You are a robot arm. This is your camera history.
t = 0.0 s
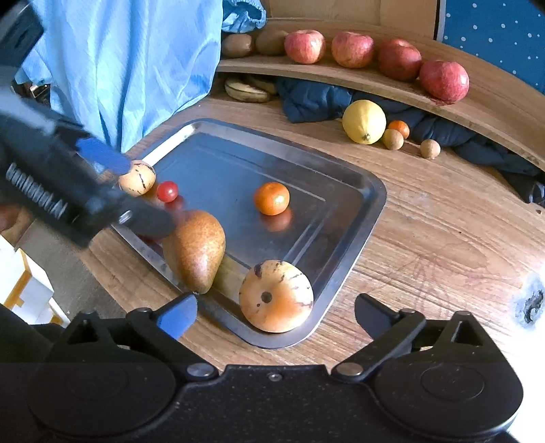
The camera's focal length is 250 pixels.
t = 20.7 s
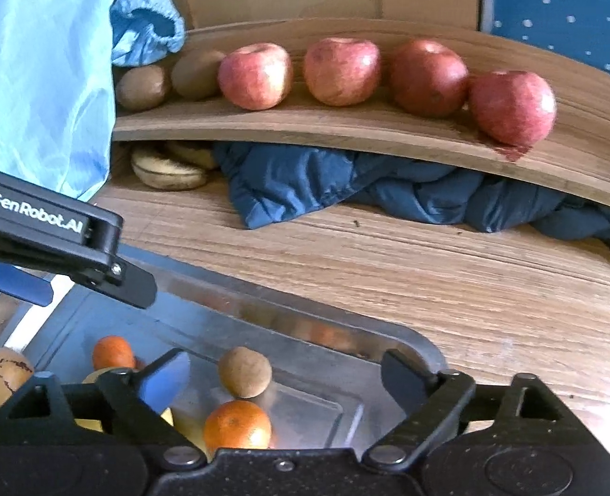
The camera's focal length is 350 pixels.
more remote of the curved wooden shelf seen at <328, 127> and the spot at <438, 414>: the curved wooden shelf seen at <328, 127>
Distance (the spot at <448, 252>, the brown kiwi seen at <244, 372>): 16.9 centimeters
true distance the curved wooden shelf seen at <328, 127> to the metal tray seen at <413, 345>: 16.7 centimeters
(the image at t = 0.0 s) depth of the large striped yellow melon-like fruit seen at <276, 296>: 15.4 centimeters
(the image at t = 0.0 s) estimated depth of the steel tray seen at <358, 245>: 20.4 centimeters
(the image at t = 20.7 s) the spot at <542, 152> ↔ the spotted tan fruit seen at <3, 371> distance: 41.7 centimeters
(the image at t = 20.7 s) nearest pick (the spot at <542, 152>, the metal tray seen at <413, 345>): the metal tray seen at <413, 345>
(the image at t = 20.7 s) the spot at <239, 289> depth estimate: 21.6 centimeters
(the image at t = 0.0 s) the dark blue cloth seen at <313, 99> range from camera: 32.6 centimeters
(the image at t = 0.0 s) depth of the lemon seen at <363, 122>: 26.4 centimeters
